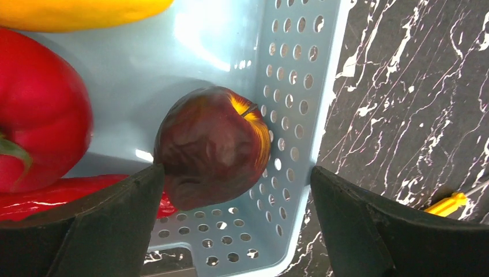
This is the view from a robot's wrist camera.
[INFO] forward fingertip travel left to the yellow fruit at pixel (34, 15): 0.036 m
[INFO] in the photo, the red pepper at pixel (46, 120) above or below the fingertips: above
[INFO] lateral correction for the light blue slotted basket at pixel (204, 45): left by 0.023 m
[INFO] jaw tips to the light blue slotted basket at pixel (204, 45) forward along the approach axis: 0.085 m
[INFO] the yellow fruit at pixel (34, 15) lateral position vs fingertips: left by 0.093 m
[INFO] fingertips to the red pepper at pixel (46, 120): 0.100 m
